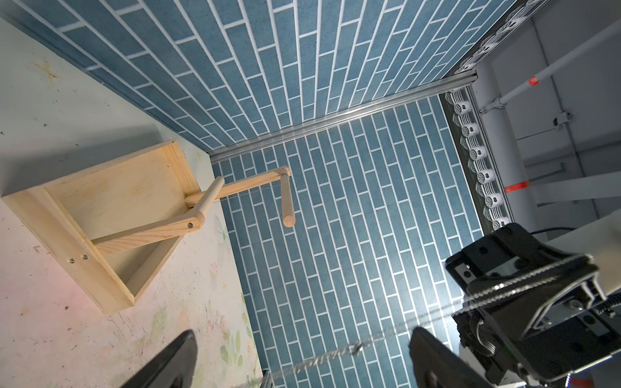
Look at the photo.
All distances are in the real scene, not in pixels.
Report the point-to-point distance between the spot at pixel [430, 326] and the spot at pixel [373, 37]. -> 0.802 m
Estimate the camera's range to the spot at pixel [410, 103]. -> 0.747 m
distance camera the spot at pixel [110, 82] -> 0.383 m
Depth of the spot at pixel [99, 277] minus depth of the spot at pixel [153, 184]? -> -0.161 m
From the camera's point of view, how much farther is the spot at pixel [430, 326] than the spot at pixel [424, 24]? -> 0.264 m
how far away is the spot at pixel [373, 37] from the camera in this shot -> 0.457 m
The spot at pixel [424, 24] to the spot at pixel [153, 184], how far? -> 0.627 m
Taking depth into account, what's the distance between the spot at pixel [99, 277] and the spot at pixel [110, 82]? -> 0.331 m
